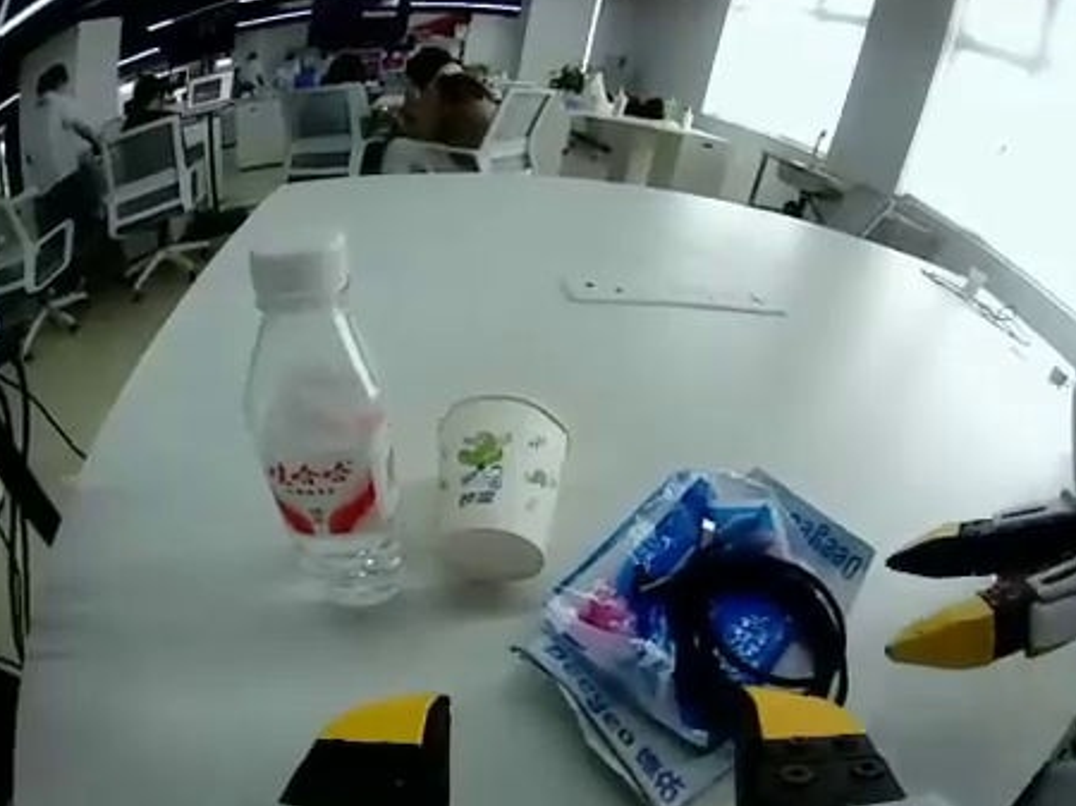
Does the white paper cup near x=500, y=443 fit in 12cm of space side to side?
yes

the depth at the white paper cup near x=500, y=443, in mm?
240mm

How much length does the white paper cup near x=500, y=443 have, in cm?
9.3cm

